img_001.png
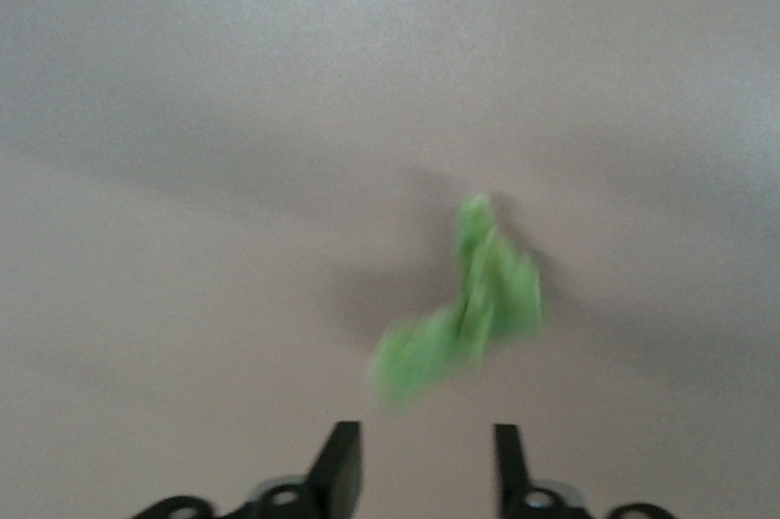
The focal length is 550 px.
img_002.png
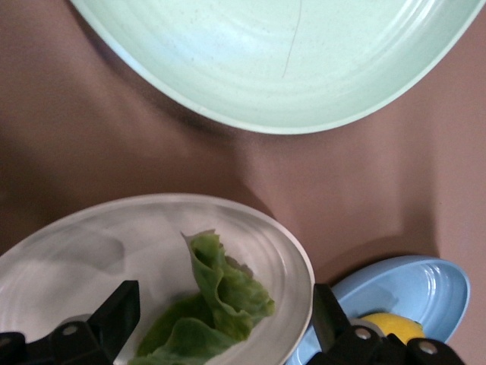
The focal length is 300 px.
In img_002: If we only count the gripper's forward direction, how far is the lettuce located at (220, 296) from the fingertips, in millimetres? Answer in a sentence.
The forward offset of the lettuce located at (220, 296) from the gripper's fingertips along the gripper's pointing direction is 14 millimetres.
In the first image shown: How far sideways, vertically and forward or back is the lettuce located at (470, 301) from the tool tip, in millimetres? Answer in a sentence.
The fingertips will meet the lettuce located at (470, 301) after a gripper-frame move of 16 millimetres to the right, 23 millimetres up and 177 millimetres forward.
